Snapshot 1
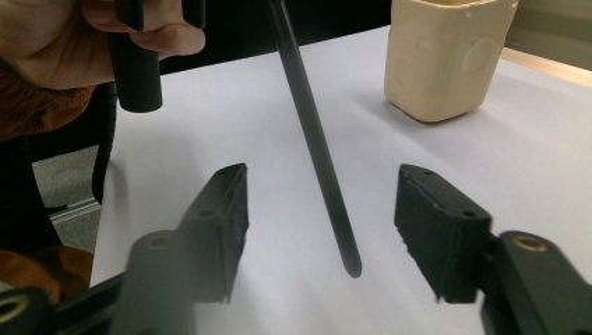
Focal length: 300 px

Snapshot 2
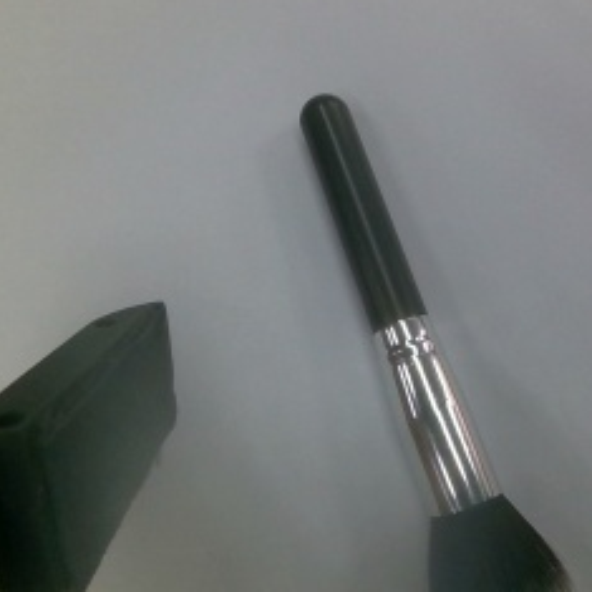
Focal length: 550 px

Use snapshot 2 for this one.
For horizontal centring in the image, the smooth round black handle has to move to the left.
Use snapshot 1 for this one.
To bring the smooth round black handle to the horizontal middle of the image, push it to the right.
